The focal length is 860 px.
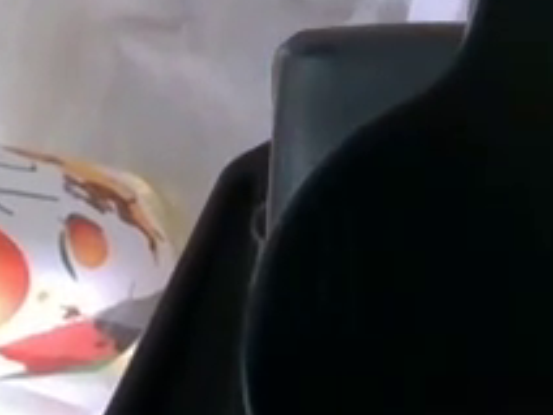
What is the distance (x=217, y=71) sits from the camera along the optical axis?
29.9 cm

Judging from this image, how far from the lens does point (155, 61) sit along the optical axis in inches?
12.28

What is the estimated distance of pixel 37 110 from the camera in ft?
1.086

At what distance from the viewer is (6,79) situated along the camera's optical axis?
0.334m

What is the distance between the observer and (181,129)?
30.5 centimetres

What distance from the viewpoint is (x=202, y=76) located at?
0.990 ft

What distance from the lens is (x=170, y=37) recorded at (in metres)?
0.309

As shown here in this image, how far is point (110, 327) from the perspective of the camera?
0.888 ft

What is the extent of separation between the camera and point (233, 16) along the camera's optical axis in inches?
11.67

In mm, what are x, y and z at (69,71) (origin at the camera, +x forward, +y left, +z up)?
(326, 77, 51)
